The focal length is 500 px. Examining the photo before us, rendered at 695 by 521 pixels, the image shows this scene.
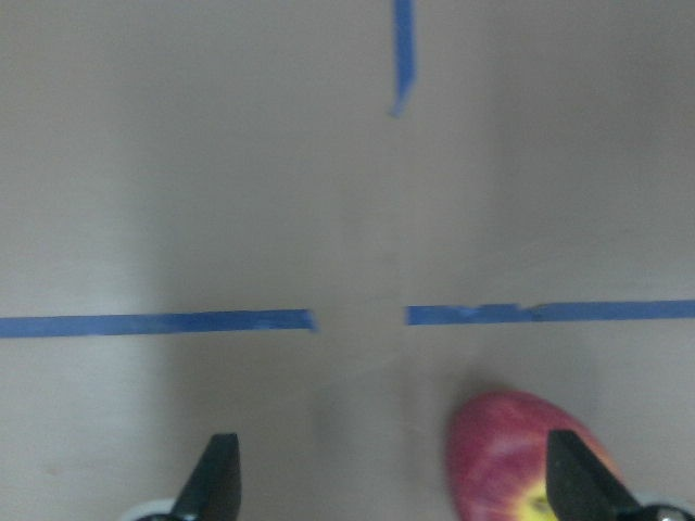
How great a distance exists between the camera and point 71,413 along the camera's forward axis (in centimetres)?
25.0

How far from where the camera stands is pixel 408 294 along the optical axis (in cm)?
25.6

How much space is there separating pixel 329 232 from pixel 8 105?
0.527ft

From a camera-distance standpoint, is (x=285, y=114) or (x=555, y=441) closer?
(x=555, y=441)

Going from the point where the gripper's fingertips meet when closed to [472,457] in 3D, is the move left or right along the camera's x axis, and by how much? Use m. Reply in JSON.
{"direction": "right", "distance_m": 0.040}

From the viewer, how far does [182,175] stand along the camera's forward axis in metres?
0.242

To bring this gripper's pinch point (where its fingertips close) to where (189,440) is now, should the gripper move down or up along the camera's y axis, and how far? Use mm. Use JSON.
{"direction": "down", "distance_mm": 33}

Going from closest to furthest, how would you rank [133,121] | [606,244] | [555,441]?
1. [555,441]
2. [133,121]
3. [606,244]

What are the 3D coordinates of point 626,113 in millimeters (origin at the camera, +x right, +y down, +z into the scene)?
(140, -76, 256)

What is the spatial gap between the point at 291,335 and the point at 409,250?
7.4 centimetres

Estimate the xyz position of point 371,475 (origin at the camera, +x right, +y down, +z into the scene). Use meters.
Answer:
(0.011, 0.112, 0.265)

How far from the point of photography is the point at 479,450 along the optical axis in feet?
0.706

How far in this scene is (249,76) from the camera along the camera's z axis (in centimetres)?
24.0

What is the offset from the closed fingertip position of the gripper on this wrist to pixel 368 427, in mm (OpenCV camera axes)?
(-3, 28, 101)

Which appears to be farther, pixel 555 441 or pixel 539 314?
pixel 539 314

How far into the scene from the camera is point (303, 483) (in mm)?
262

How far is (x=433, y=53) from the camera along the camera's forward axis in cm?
24.5

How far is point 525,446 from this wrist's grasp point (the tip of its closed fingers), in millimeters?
78

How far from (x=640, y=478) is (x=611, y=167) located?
0.559 feet

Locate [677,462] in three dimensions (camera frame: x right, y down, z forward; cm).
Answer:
(18.1, 11.1, 27.7)

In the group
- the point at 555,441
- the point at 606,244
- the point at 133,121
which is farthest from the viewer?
the point at 606,244

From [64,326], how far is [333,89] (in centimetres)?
17.4

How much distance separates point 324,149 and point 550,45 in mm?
123

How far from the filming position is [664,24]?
0.253 m

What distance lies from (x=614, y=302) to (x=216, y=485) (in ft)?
0.738

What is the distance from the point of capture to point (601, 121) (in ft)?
0.837

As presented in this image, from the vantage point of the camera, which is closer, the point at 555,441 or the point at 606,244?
the point at 555,441
